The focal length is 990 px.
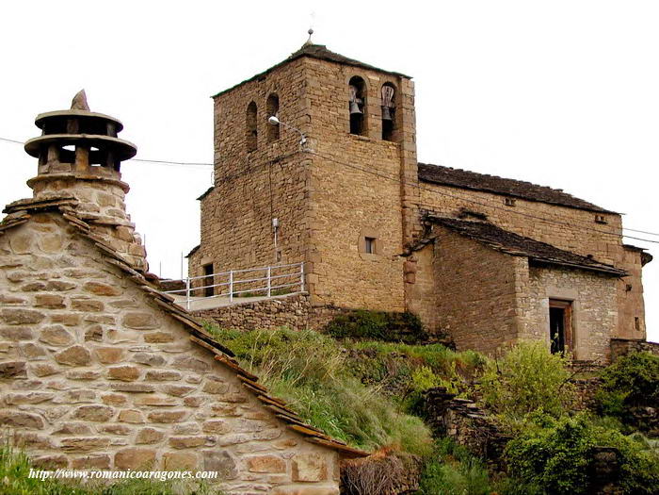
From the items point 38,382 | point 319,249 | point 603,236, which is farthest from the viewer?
point 603,236

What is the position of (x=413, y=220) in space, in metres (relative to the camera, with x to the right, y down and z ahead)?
(2.41, -0.78, 28.33)

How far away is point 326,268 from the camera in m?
26.2

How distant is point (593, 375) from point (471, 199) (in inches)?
281

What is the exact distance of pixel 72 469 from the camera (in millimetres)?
8758

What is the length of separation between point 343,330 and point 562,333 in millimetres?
5979

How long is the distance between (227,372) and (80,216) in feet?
7.69

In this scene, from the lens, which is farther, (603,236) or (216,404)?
(603,236)

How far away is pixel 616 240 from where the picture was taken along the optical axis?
32.9 metres

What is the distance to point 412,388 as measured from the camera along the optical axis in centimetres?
2003

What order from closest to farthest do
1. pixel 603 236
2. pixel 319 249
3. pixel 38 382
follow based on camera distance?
pixel 38 382, pixel 319 249, pixel 603 236

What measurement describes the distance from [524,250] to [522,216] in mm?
4657

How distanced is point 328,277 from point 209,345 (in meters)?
17.1

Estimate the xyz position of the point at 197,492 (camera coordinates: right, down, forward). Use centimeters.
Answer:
(-118, 218, 882)

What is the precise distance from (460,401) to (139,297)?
1047 cm

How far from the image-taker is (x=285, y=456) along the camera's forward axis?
9211mm

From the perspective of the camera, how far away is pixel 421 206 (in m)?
28.7

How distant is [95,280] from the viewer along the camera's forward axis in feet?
30.1

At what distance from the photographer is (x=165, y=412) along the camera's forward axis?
9.05 meters

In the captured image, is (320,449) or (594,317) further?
(594,317)

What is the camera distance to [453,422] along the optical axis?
18.0 m

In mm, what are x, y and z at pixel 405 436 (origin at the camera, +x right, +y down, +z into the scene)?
(1276, 3169, 16641)

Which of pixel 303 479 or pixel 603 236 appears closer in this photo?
pixel 303 479
